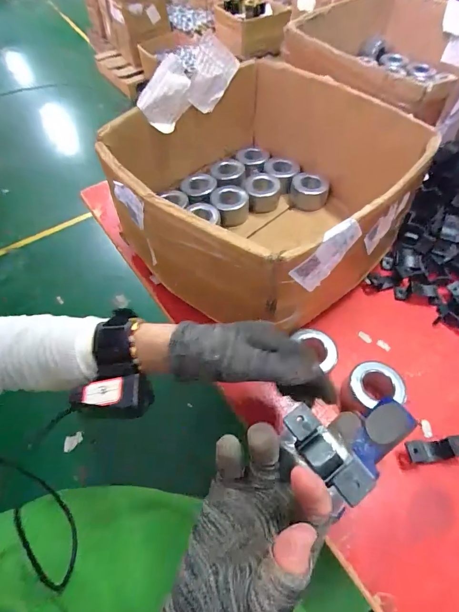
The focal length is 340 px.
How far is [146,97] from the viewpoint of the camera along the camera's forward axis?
46.6 centimetres

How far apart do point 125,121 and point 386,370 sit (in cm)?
47.2

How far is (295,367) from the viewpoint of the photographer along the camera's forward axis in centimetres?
27.3

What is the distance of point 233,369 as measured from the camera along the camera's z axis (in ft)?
0.90

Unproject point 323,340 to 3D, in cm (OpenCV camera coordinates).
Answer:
(11.2, 4.1, 41.3)

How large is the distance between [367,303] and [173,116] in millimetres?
396

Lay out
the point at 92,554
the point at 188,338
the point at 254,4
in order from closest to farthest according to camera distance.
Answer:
the point at 188,338 < the point at 92,554 < the point at 254,4

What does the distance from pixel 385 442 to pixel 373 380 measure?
0.285 ft

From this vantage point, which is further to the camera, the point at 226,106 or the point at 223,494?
the point at 226,106

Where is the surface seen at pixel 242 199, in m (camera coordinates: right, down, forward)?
(0.020, -0.171, 0.552)

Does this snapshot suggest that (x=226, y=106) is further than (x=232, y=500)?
Yes

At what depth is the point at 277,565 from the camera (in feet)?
0.58

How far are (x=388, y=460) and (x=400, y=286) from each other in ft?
0.81

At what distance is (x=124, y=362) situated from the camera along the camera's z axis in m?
0.32

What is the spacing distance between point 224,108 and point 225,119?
0.02 m

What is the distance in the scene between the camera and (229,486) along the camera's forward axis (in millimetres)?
249

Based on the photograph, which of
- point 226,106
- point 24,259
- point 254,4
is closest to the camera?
point 226,106

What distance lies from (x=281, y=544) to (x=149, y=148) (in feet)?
1.76

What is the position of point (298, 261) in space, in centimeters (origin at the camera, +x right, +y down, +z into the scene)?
(6.4, -4.1, 31.8)

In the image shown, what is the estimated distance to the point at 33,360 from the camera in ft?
1.07

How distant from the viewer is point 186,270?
1.334 ft

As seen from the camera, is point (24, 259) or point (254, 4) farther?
point (254, 4)

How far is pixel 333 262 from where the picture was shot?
35.5cm
